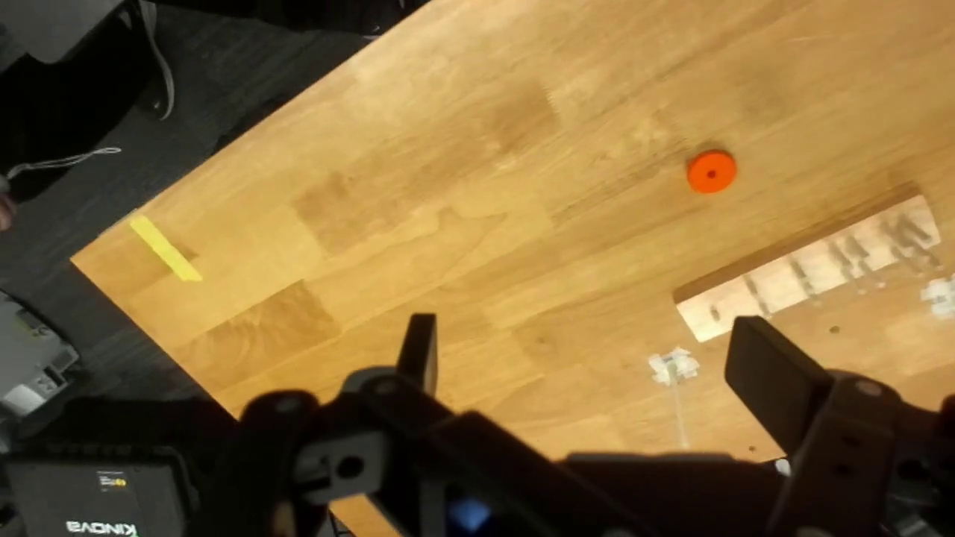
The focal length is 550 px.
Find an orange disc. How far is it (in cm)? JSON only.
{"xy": [711, 168], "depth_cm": 46.2}
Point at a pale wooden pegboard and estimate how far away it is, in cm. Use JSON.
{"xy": [787, 274], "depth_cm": 50.0}
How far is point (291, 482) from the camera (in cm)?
8.9
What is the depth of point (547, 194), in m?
0.504
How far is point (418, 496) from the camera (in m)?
0.098
